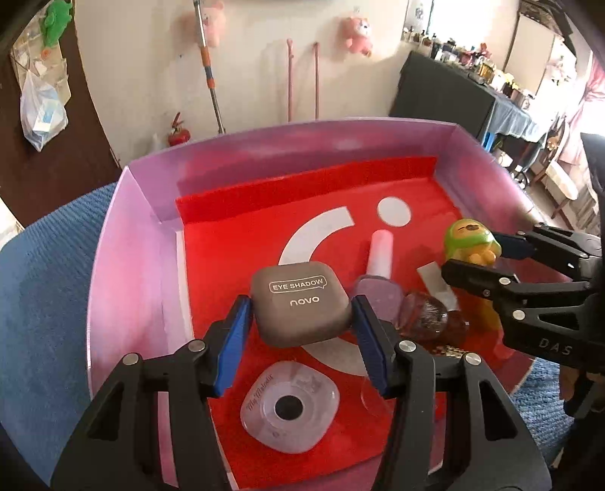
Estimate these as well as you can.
the grey-brown eye shadow case located at x=299, y=299 range from camera	10.7 cm
the point at x=386, y=293 depth from viewpoint	13.4 cm
measured depth of the pink box located at x=125, y=265	10.9 cm
depth reading for the brown glittery bottle located at x=427, y=313	12.1 cm
the point at x=158, y=148 behind the white cap located at x=378, y=257 (depth)	86.9 cm
the point at x=459, y=154 distance from lens	19.5 cm
est. distance the grey-brown eye shadow case located at x=299, y=299 to the white cap located at x=378, y=257	7.3 cm
